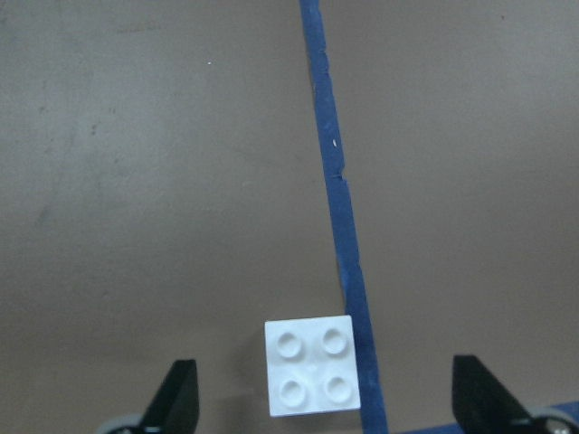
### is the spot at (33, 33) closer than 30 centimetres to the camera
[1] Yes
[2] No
1

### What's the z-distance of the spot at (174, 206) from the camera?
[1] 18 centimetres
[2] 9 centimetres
1

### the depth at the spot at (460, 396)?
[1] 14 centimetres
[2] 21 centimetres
1

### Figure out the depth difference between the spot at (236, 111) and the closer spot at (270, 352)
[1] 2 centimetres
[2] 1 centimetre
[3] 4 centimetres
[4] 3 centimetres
3

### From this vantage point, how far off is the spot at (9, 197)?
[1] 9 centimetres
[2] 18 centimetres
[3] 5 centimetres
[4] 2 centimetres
2

